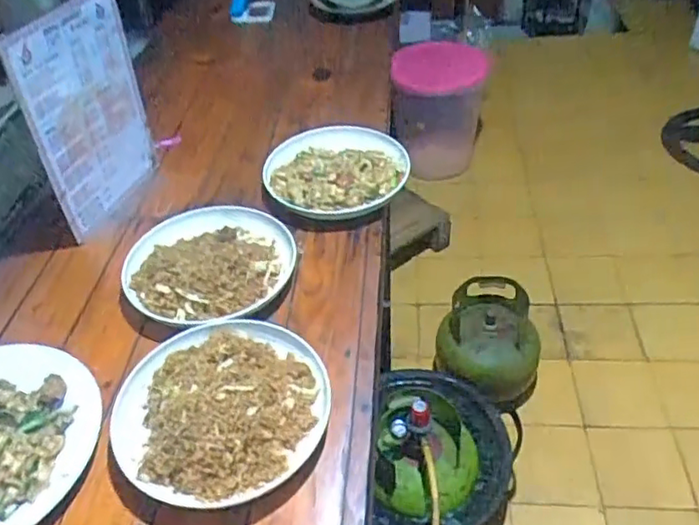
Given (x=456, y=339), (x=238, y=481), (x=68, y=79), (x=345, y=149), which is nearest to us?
(x=238, y=481)

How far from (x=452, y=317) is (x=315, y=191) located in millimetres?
689

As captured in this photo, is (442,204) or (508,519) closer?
(508,519)

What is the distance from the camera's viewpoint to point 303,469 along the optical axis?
1.911 ft

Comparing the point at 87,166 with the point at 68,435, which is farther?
the point at 87,166

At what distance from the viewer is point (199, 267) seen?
28.68 inches

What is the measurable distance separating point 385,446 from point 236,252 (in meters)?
0.636

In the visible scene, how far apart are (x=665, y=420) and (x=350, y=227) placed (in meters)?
1.036

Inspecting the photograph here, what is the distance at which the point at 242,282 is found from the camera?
2.408 feet

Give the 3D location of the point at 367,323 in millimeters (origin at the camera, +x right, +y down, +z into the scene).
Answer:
(21, 71, 700)

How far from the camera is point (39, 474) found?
1.886 ft

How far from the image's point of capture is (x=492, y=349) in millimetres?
1420

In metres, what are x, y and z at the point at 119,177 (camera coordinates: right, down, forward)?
(-0.336, -0.124, 0.886)

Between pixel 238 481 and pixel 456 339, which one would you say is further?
pixel 456 339

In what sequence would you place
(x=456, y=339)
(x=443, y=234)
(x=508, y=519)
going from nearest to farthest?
(x=508, y=519), (x=456, y=339), (x=443, y=234)

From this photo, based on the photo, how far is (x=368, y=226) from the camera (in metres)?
0.831

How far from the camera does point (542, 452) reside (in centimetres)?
137.5

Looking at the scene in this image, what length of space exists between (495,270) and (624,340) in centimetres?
47.3

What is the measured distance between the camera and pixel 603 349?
5.126ft

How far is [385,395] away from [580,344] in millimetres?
580

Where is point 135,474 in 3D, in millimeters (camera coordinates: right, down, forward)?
(-204, 203, 581)

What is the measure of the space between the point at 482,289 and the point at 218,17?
0.861 metres

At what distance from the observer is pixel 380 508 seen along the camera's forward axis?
120.6 centimetres
